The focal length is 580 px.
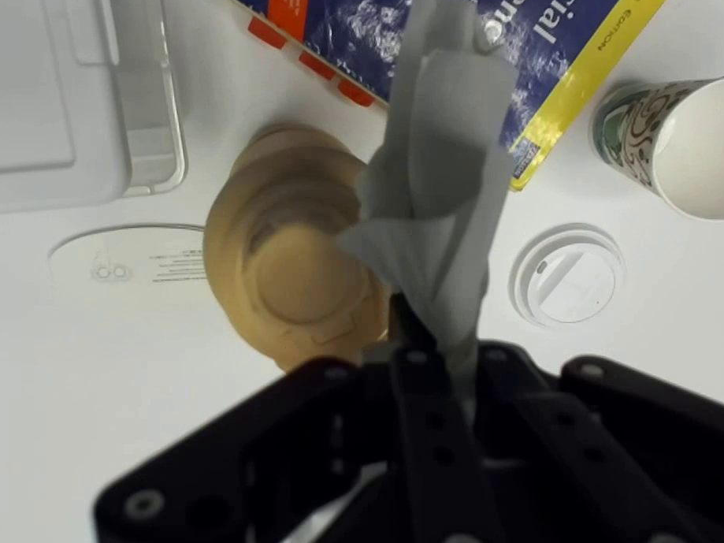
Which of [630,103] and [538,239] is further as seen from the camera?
[538,239]

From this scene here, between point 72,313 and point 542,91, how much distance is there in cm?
38.7

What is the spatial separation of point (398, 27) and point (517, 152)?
113 mm

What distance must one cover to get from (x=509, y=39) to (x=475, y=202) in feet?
0.893

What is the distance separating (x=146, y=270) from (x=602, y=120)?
353mm

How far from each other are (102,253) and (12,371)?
0.140 m

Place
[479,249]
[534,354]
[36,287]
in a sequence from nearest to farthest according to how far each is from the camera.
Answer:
[479,249] → [36,287] → [534,354]

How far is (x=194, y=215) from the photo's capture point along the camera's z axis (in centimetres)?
43.3

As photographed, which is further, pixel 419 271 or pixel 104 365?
pixel 104 365

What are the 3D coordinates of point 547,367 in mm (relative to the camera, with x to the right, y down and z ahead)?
(158, 83, 512)

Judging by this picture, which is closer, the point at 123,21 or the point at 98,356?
the point at 123,21

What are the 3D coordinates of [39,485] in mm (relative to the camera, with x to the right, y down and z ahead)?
(-299, 198, 516)

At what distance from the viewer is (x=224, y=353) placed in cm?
47.9

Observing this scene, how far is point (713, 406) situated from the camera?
11.5 centimetres

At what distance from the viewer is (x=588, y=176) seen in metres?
0.451

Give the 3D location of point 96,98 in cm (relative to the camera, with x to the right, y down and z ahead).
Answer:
(-13.4, -8.8, 28.2)

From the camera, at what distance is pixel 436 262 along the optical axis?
14.3cm

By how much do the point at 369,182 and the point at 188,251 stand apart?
31.2 centimetres

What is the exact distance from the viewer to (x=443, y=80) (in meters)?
0.146

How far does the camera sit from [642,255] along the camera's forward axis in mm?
479

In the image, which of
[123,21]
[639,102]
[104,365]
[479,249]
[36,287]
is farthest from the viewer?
[104,365]

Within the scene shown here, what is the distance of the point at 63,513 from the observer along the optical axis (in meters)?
0.531

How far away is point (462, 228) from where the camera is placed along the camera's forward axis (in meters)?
0.141
